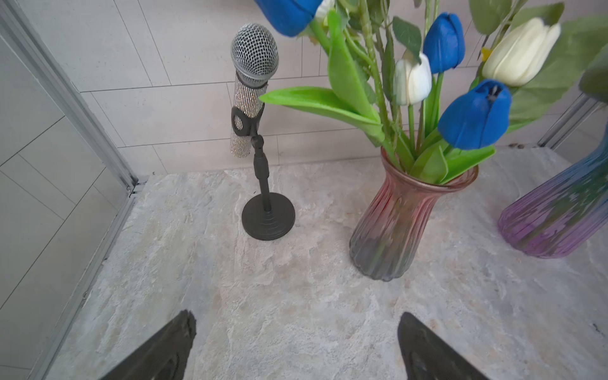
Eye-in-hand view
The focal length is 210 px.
Query: How far is the microphone seen at (255, 86) from the end of the gripper fingers (millimeters)? Digits only.
Result: 232
